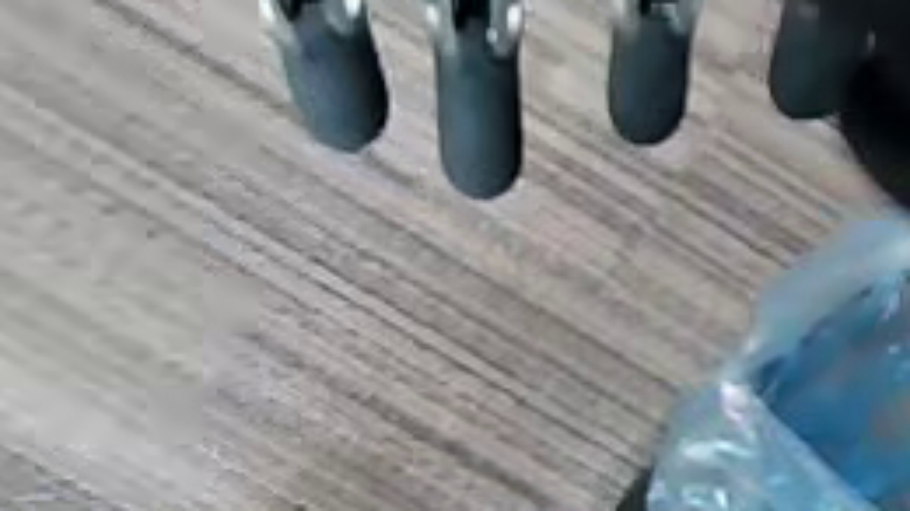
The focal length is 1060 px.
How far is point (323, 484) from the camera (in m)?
0.583
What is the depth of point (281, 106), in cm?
64.0
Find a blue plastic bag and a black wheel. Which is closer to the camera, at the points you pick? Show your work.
Blue plastic bag: at (806, 498), depth ≈ 31.9 cm
Black wheel: at (334, 68), depth ≈ 15.0 cm
Depths: 15.0 < 31.9
Closer to the camera: black wheel
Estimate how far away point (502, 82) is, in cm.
15.7
